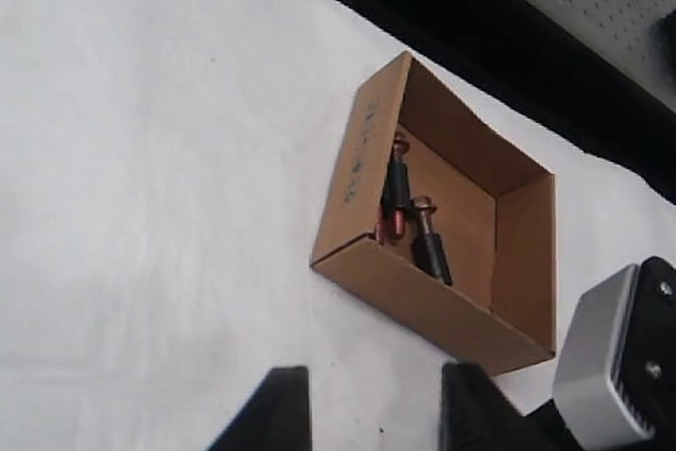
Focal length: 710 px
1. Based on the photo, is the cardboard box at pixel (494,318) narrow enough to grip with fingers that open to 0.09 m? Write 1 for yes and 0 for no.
0
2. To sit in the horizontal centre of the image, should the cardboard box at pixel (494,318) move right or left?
left
